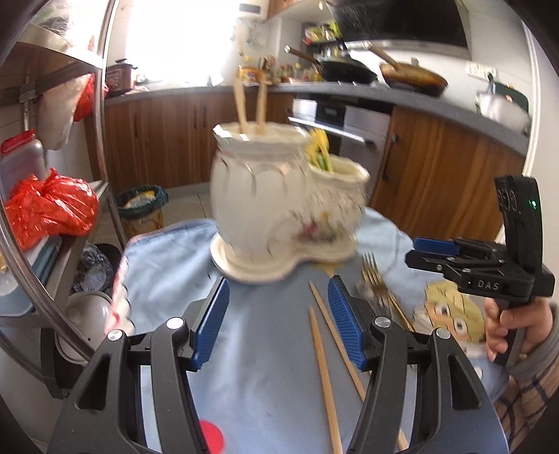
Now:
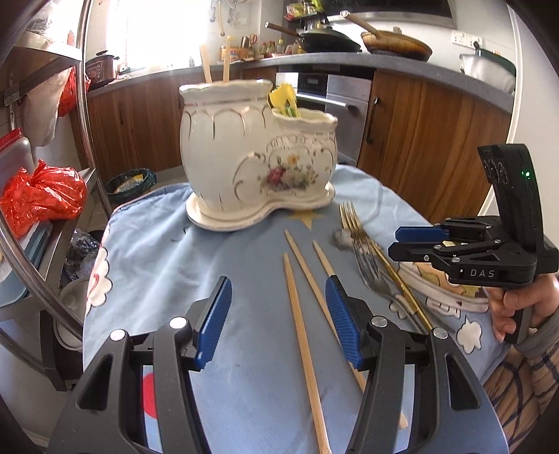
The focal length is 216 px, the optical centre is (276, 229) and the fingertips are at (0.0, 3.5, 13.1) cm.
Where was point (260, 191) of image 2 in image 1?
[289, 244]
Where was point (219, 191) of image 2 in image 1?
[251, 244]
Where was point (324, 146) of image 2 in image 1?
[353, 201]
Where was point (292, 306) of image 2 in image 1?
[318, 359]
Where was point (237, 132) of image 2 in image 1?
[276, 190]
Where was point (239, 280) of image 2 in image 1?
[267, 333]
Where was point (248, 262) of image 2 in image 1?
[275, 315]
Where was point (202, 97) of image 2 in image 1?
[241, 148]
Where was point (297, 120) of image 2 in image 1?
[332, 176]
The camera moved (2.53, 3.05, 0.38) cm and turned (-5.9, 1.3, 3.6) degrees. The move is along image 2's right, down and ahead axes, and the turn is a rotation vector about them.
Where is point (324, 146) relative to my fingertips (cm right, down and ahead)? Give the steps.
Match in image 1: (353, 201)
Lens distortion: too large to triangulate
Depth ≈ 20.3 cm
Right of the camera ≈ 4.8 cm
Down from the camera ≈ -8.4 cm
From the fingertips = (right, down, depth) - fingertips = (4.8, -8.4, 20.3) - (0.0, 3.5, 13.1) = (4.8, -11.9, 7.2) cm
Would the fingertips close on that exact spot? no
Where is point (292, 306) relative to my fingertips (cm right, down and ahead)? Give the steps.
Match in image 1: (318, 359)
Lens distortion: too large to triangulate
Depth ≈ 16.3 cm
Right of the camera ≈ 1.2 cm
Down from the camera ≈ 6.1 cm
From the fingertips = (right, down, depth) - fingertips = (1.2, 6.1, 16.3) - (0.0, 3.5, 13.1) = (1.2, 2.6, 3.2) cm
Would the fingertips close on that exact spot? no
